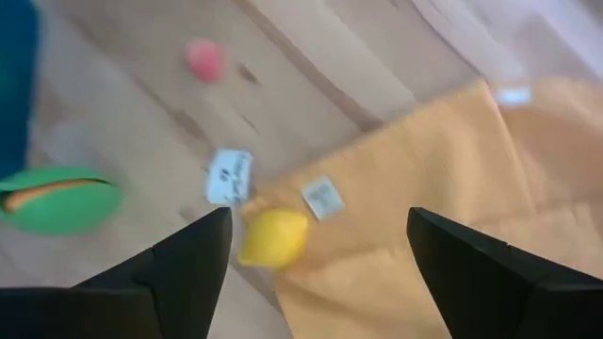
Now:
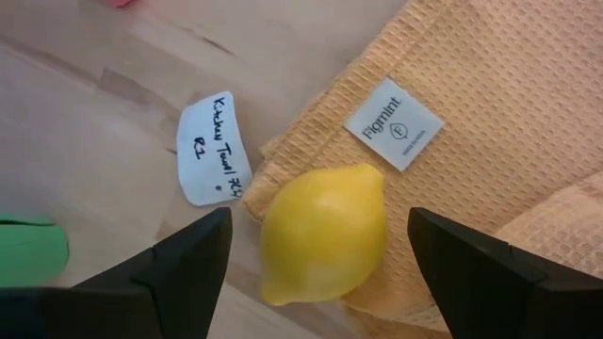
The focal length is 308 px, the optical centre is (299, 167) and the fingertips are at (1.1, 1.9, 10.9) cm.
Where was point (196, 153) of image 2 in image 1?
[220, 177]
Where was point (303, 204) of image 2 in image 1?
[269, 224]
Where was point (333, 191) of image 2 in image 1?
[286, 223]
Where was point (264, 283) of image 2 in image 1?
[240, 254]
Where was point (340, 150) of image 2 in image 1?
[294, 201]
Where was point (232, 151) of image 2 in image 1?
[240, 183]
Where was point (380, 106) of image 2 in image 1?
[319, 187]
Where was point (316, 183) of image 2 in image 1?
[277, 215]
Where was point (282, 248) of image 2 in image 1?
[256, 240]
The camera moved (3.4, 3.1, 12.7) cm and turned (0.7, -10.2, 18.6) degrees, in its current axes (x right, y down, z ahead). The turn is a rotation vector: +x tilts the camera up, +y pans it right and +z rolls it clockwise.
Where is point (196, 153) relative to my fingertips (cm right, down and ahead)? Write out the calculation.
Match in image 1: (220, 177)
Lens distortion: small
With the camera's turn undone = (220, 177) rotated by (-0.7, 10.2, -18.6) degrees = (283, 196)
Disparity in x = 283 - 196 = 87 px
Pixels from centre = 283 - 299 = -16 px
Depth = (focal length * move right - pixels from centre * move ahead) / disparity = (308 * 3.4 - (-16) * 12.7) / 87 = (1047.2 - (-203.2)) / 87 = 1250.4 / 87 = 14.4 cm
Right of the camera = (x - centre x) * depth / focal length = (196 - 299) * 14.4 / 308 = -4.8 cm
Down from the camera = (y - centre y) * depth / focal length = (153 - 167) * 14.4 / 308 = -0.7 cm
Offset = (right, down, depth) - fingertips = (-4.8, -0.7, 14.4) - (1.1, 1.9, 10.9) = (-5.9, -2.6, 3.5) cm
Between the fingers? no
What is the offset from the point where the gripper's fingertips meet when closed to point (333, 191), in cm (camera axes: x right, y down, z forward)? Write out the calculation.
Match in image 1: (286, 223)
Lens distortion: small
With the camera's turn undone = (286, 223) rotated by (-0.7, 10.2, -18.6) degrees = (360, 220)
Disparity in y = 220 - 191 = 29 px
Pixels from centre = 220 - 167 = 53 px
Depth = (focal length * move down - pixels from centre * move ahead) / disparity = (308 * 3.1 - 53 * 12.7) / 29 = (954.8 - 673.1) / 29 = 281.7 / 29 = 9.7 cm
Right of the camera = (x - centre x) * depth / focal length = (333 - 299) * 9.7 / 308 = 1.1 cm
Down from the camera = (y - centre y) * depth / focal length = (191 - 167) * 9.7 / 308 = 0.8 cm
Offset = (right, down, depth) - fingertips = (1.1, 0.8, 9.7) - (1.1, 1.9, 10.9) = (0.0, -1.1, -1.2) cm
Between the fingers? maybe
